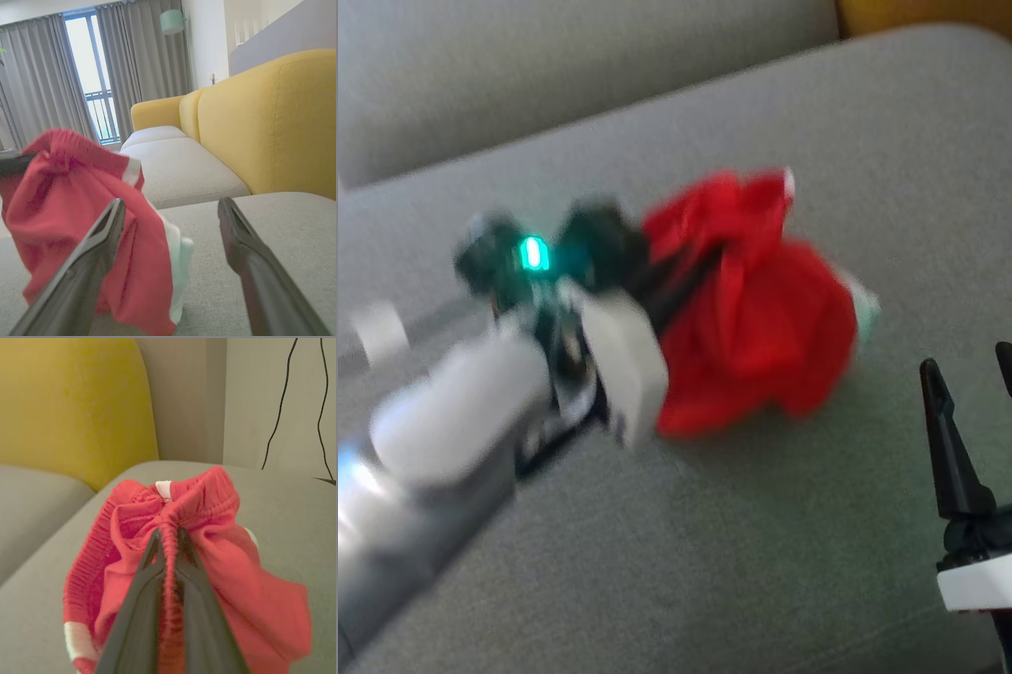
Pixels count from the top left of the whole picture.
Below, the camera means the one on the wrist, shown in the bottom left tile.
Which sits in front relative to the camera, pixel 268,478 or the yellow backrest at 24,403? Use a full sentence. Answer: Of pixel 268,478 and the yellow backrest at 24,403, the lower depth value goes to pixel 268,478.
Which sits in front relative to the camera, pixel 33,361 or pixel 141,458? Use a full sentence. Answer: Of pixel 33,361 and pixel 141,458, the lower depth value goes to pixel 33,361.
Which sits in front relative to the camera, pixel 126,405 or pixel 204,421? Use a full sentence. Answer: Of pixel 126,405 and pixel 204,421, the lower depth value goes to pixel 126,405.
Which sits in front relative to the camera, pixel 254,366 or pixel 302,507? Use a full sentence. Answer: Of pixel 254,366 and pixel 302,507, the lower depth value goes to pixel 302,507.
